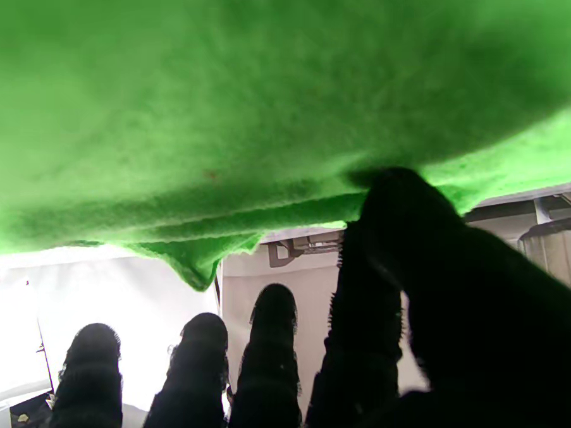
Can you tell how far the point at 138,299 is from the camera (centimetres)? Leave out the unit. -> 222
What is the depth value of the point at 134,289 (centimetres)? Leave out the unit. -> 224
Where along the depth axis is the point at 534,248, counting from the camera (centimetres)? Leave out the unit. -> 49
